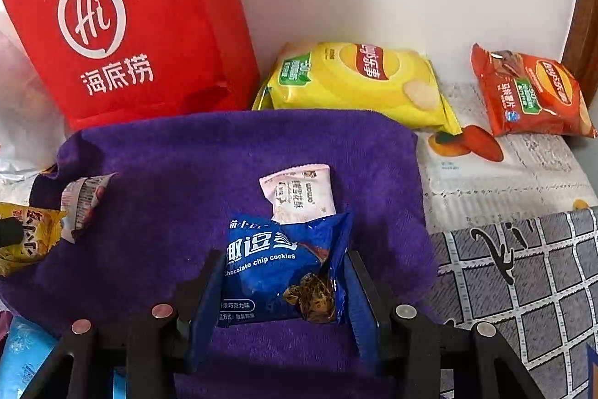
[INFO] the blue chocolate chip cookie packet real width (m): 0.046
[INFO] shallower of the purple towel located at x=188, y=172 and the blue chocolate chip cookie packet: blue chocolate chip cookie packet
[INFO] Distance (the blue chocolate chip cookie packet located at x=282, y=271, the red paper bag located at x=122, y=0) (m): 0.225
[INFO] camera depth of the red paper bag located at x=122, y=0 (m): 0.159
